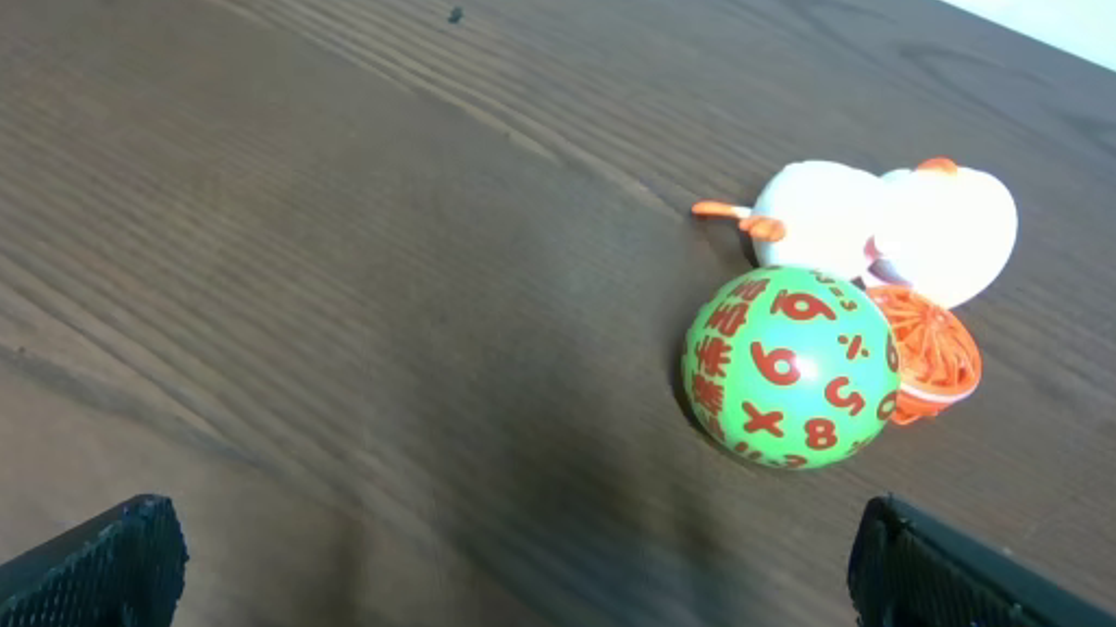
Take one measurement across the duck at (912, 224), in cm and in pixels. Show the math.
Real span ~ 10.0 cm
Edges: (761, 189), (1011, 248)
Span in the image = sqrt((1011 - 761)**2 + (248 - 189)**2) = 257 px
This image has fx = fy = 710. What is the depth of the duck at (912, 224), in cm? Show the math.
Depth = focal length * real span / span in the image = 710 * 10.0 / 257 = 27.6 cm
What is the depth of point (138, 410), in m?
0.216
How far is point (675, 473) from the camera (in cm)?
23.9
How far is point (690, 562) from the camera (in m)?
0.221
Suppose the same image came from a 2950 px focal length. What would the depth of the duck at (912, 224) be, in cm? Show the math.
Depth = focal length * real span / span in the image = 2950 * 10.0 / 257 = 114.8 cm
